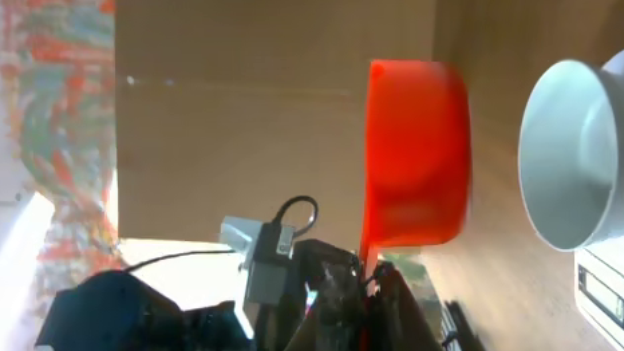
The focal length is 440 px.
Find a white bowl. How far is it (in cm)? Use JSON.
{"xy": [596, 149], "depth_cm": 31.3}
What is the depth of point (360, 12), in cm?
103.7
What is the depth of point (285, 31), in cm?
103.1
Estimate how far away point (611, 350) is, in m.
0.347
